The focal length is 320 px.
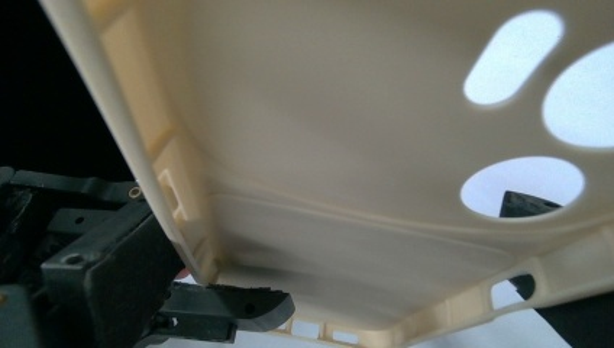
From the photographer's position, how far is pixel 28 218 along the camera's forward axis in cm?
10.9

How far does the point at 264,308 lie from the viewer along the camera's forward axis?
0.306ft

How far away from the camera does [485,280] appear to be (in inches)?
3.21

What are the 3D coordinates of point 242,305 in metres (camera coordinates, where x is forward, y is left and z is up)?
(0.094, 0.019, -0.039)

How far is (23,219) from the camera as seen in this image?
0.353 ft

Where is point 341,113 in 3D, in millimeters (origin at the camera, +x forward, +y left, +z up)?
(51, -6, 10)

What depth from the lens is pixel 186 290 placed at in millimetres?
97

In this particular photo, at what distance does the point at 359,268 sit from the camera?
0.296ft

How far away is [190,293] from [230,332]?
0.017 meters

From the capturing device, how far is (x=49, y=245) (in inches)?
4.37

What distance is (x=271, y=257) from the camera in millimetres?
93

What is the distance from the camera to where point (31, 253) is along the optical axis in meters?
0.108

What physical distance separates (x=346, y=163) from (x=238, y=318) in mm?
61

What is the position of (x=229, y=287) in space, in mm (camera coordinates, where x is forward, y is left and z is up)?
(97, 24, -35)

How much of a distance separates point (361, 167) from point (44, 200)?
121 millimetres
